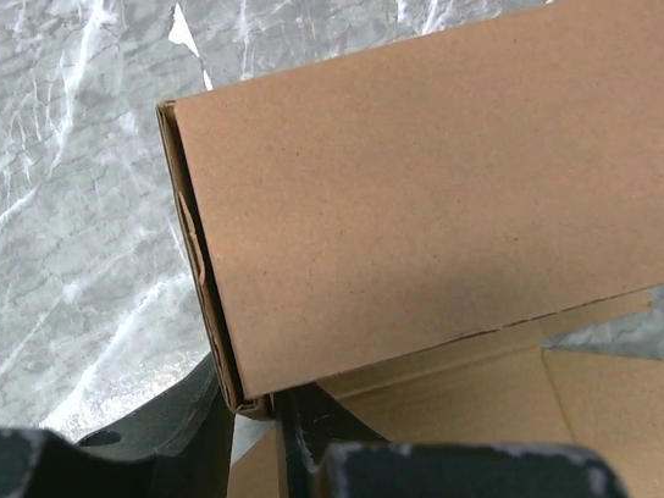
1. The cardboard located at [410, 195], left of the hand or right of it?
Right
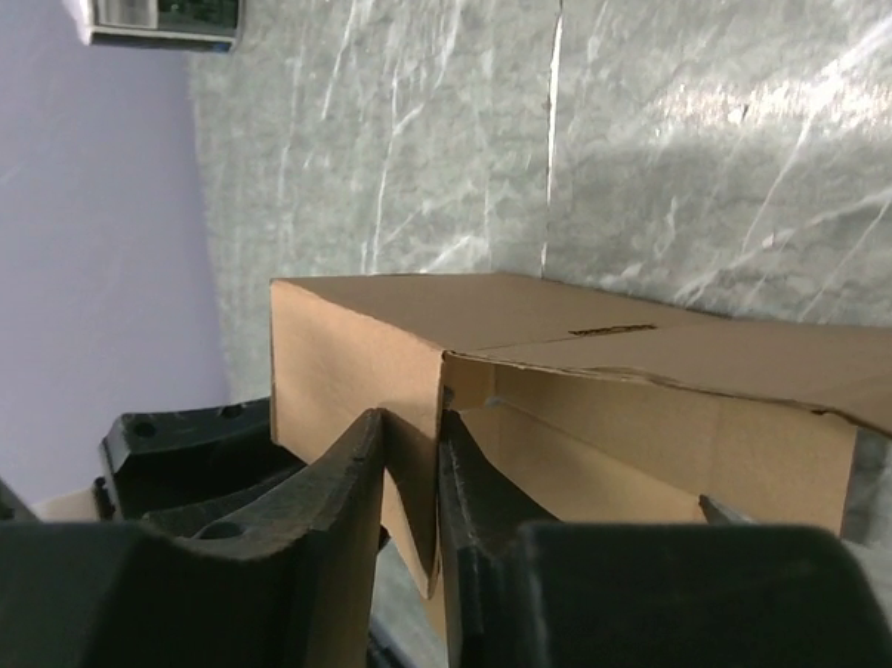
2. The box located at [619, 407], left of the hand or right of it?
Right
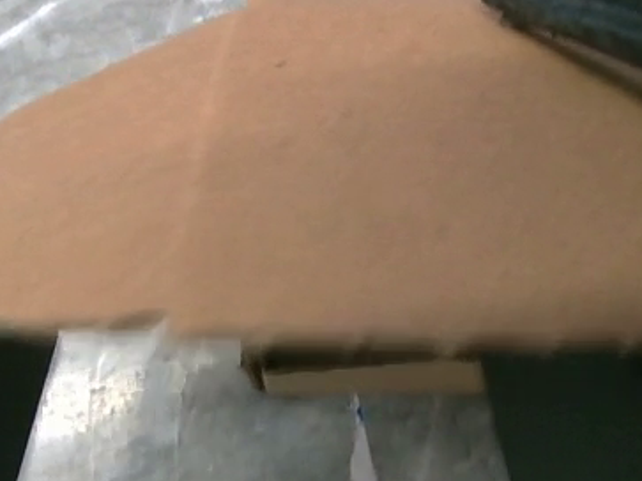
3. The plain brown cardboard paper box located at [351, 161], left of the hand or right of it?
Right
